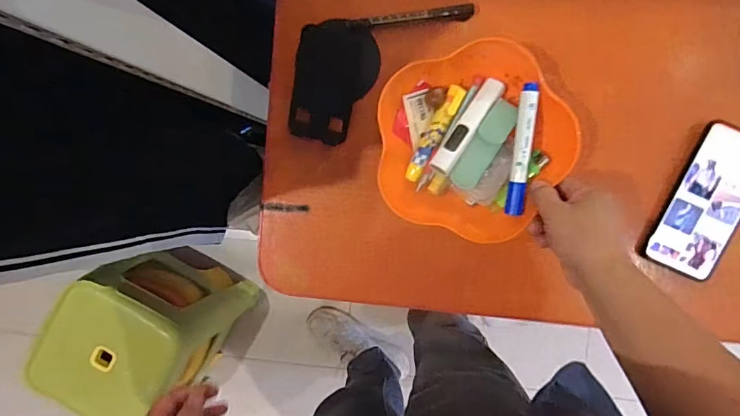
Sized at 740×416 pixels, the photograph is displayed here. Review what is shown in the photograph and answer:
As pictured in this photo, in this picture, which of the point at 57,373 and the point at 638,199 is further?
the point at 57,373

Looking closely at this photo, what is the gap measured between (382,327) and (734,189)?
84.4 centimetres

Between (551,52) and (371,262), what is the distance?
0.304 m

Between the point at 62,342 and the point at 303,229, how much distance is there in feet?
2.228

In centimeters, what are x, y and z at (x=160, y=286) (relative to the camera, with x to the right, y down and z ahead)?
(-44.4, 16.7, 100.4)

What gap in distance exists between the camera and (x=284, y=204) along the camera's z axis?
536 millimetres

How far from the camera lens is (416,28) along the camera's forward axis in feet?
1.695

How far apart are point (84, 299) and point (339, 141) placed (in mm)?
683

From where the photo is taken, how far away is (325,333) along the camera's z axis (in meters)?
1.139

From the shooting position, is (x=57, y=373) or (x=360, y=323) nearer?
(x=57, y=373)

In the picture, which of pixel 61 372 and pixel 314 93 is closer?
pixel 314 93

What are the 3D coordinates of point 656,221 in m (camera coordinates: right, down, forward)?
(0.312, 0.015, 0.515)

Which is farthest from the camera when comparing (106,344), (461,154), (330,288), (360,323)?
(360,323)

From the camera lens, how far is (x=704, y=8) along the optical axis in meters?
0.501

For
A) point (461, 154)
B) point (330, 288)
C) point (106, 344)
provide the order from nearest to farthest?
1. point (461, 154)
2. point (330, 288)
3. point (106, 344)

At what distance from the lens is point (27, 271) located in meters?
0.517

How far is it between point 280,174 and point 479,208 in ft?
0.726

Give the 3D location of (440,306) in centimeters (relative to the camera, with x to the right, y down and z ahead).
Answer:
(8.0, 11.2, 53.9)

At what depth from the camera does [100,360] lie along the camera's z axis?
0.908 m

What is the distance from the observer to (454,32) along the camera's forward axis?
0.518 metres

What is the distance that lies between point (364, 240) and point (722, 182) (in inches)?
15.26

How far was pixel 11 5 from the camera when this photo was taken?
0.249 m

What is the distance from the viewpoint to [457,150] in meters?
0.473
